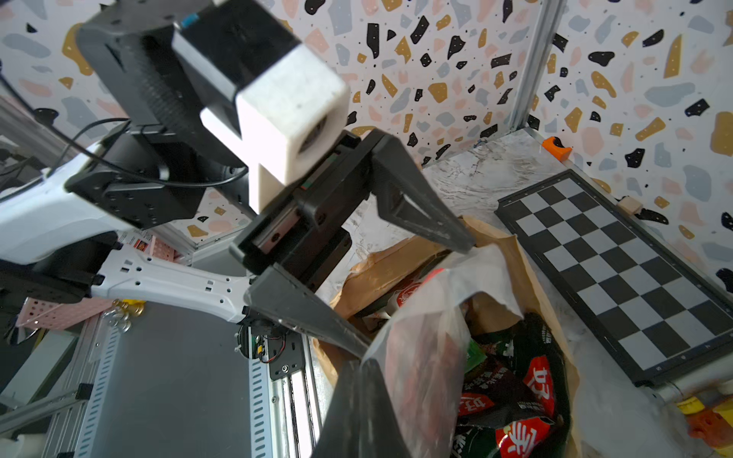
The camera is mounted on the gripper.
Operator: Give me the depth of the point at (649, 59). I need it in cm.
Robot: 43.7 cm
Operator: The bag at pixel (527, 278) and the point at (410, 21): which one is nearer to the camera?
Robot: the bag at pixel (527, 278)
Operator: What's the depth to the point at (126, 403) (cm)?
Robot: 53.9 cm
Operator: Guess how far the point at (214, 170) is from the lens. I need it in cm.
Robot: 17.8 cm
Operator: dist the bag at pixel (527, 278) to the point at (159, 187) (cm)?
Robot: 31.6 cm
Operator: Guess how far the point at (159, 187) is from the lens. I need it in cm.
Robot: 17.4 cm
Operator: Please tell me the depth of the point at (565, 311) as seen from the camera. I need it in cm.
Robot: 46.3 cm
